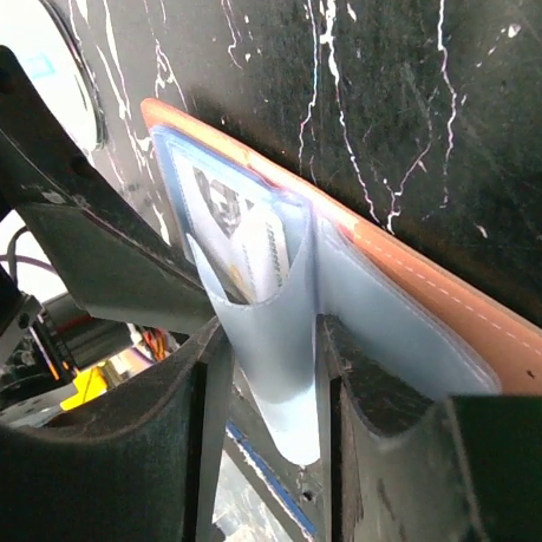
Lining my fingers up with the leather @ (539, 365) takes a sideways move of 5 centimetres to the right.
